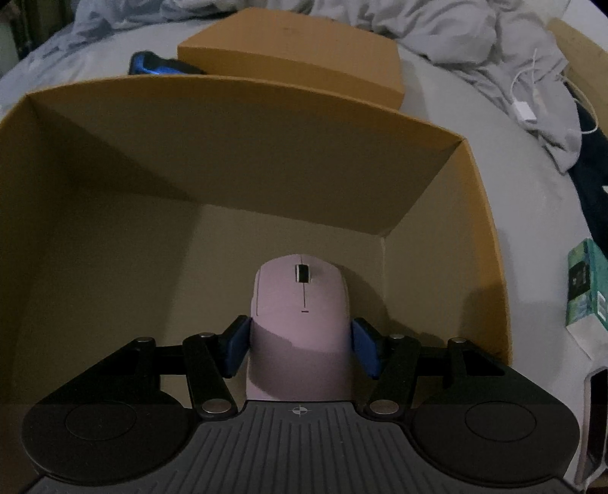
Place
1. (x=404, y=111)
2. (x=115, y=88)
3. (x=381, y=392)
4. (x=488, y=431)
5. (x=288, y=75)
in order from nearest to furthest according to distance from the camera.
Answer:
(x=488, y=431)
(x=381, y=392)
(x=115, y=88)
(x=288, y=75)
(x=404, y=111)

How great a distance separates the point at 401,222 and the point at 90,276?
23.6 centimetres

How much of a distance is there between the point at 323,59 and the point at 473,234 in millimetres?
287

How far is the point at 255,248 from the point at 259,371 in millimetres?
105

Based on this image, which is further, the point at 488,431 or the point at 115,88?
the point at 115,88

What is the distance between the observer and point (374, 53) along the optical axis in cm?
33.2

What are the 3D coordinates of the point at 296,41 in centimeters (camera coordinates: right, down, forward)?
(-0.9, -28.7, 30.7)

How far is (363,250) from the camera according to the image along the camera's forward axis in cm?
21.6

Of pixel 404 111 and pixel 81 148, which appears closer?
pixel 81 148

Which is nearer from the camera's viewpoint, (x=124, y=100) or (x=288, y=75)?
(x=124, y=100)

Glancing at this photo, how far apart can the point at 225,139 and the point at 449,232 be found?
13.3cm

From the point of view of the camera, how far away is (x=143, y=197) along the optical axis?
0.20m

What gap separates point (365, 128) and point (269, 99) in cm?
5.0

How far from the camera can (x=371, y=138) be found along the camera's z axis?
5.43 inches

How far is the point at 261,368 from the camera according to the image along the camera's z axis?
0.380ft

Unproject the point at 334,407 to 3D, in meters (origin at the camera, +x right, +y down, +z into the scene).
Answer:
(0.007, 0.034, 0.057)

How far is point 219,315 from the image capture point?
17.9 cm

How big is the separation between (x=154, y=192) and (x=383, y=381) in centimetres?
20.9

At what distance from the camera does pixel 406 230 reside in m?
0.19

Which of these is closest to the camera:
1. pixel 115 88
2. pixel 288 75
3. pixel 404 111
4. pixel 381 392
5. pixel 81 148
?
pixel 381 392

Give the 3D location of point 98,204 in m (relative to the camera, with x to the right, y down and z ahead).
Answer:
(-0.174, -0.043, 0.196)

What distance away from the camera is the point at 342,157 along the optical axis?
0.15 metres

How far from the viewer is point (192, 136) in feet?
0.49
